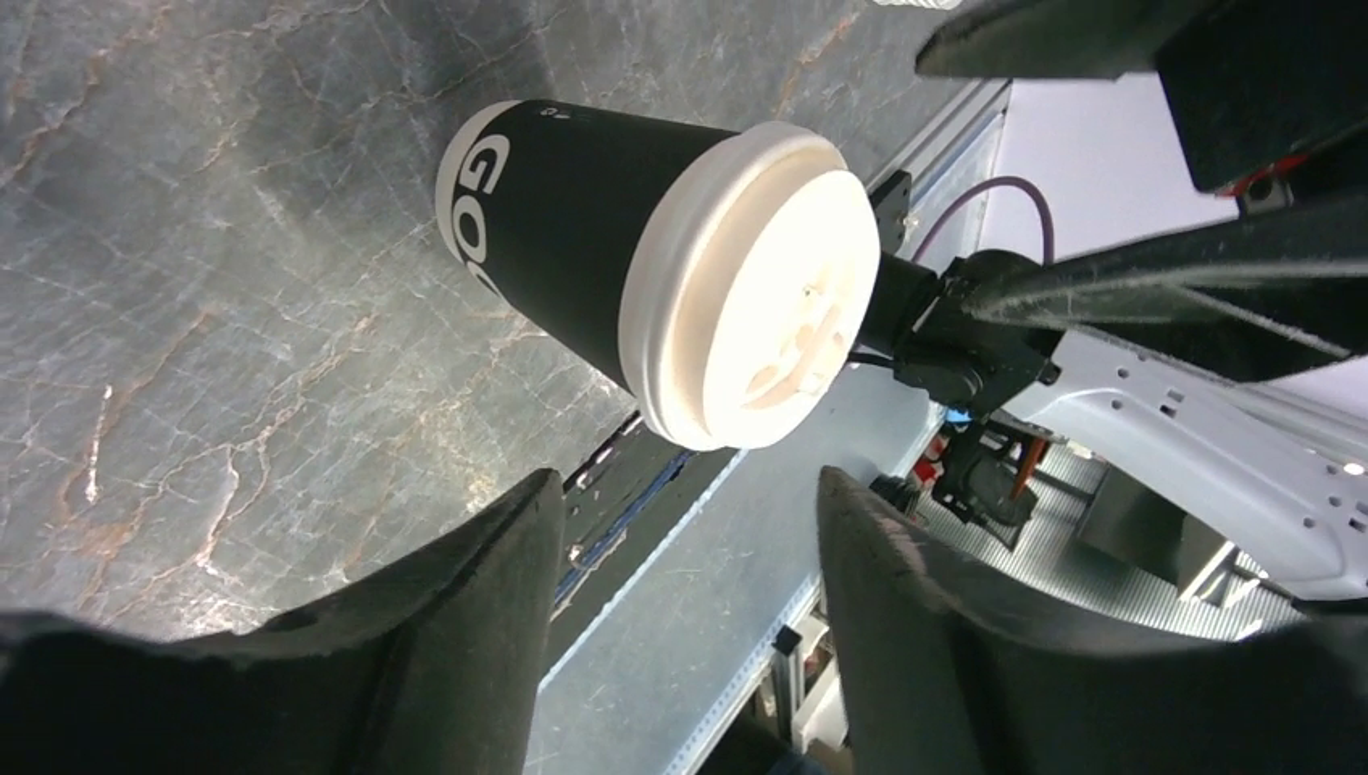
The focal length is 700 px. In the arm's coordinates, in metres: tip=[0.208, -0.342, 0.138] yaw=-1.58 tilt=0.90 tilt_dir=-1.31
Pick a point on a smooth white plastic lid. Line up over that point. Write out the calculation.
Smooth white plastic lid: at (752, 270)
Spot straight below the gripper: (361, 285)
Gap right in the picture ~ 0.036 m
Gap up in the picture ~ 0.030 m
Picture right, in the arm's axes = (cos(yaw), sin(yaw)) = (cos(-1.58), sin(-1.58)) = (-0.009, -1.000)
Picture up, in the arm's axes = (-sin(yaw), cos(yaw)) = (1.000, -0.009)
Move = gap right * picture right + gap up * picture up = 0.036 * (-0.009, -1.000) + 0.030 * (1.000, -0.009) = (0.030, -0.036) m
Goal = tip + move = (0.208, -0.342) + (0.030, -0.036) = (0.238, -0.378) m
Length of the move = sqrt(0.030**2 + (-0.036)**2) = 0.047 m
Already lined up (within 0.02 m)? 0.047 >= 0.02, so no
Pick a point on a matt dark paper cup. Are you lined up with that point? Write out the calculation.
Matt dark paper cup: at (671, 238)
Spot straight below the gripper: (361, 285)
Gap right in the picture ~ 0.026 m
Gap up in the picture ~ 0.038 m
Picture right, in the arm's axes = (cos(yaw), sin(yaw)) = (cos(-1.58), sin(-1.58)) = (-0.009, -1.000)
Picture up, in the arm's axes = (-sin(yaw), cos(yaw)) = (1.000, -0.009)
Move = gap right * picture right + gap up * picture up = 0.026 * (-0.009, -1.000) + 0.038 * (1.000, -0.009) = (0.038, -0.026) m
Goal = tip + move = (0.208, -0.342) + (0.038, -0.026) = (0.246, -0.368) m
Length of the move = sqrt(0.038**2 + (-0.026)**2) = 0.046 m
Lined up (within 0.02 m)? 0.046 >= 0.02, so no
